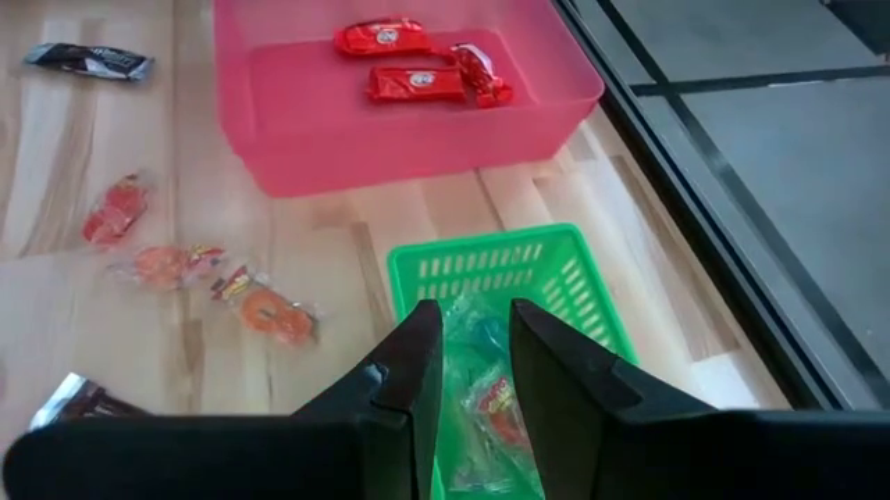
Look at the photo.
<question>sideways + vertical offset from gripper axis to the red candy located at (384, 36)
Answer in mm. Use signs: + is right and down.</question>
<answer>[-62, -89]</answer>
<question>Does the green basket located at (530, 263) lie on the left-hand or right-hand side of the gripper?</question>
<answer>right</answer>
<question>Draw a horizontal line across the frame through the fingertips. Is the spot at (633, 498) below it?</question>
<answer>yes</answer>
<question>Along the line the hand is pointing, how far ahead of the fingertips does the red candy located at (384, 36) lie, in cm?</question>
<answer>33.5</answer>
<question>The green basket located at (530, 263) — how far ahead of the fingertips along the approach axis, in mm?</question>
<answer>161</answer>
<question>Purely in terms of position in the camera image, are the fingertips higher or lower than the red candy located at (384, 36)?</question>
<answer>lower</answer>
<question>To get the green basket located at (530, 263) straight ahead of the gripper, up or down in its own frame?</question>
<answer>down</answer>
